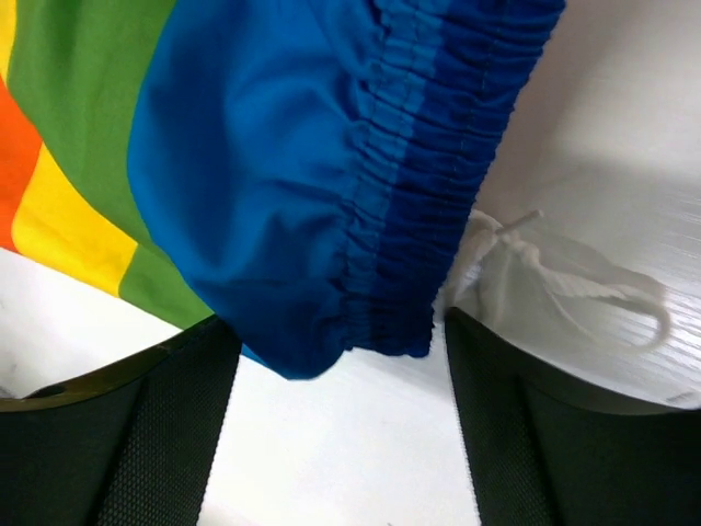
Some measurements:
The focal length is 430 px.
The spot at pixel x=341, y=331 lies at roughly 12.8 cm from the camera.
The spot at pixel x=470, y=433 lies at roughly 11.6 cm from the camera.
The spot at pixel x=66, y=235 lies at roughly 19.4 cm from the camera.
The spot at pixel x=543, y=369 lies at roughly 9.0 cm from the camera.
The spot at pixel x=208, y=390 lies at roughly 11.6 cm from the camera.
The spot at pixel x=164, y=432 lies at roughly 9.2 cm from the camera.
